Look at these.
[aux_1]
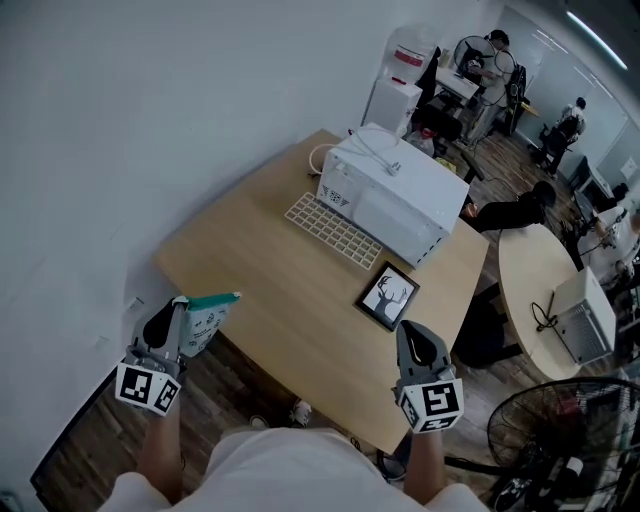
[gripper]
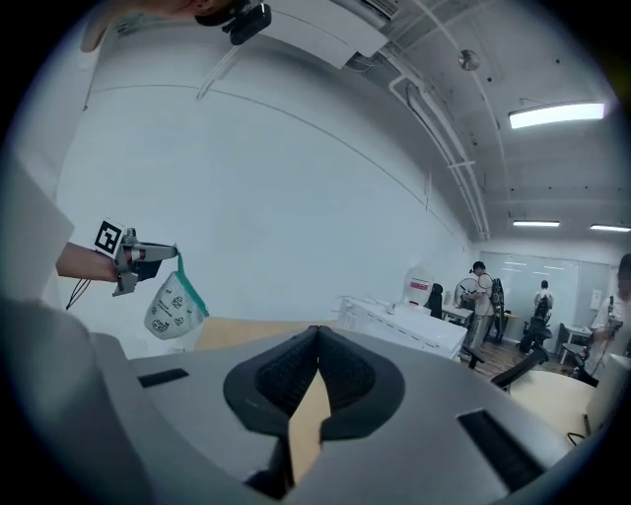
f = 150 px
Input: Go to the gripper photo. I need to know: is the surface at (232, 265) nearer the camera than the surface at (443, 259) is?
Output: Yes.
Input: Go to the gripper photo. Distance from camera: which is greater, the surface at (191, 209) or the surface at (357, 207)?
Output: surface at (357, 207)
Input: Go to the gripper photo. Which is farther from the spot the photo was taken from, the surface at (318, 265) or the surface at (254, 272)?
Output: surface at (318, 265)
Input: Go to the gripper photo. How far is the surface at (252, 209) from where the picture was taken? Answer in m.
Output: 0.824
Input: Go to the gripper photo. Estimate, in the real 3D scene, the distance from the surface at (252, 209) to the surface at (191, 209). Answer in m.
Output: 0.354
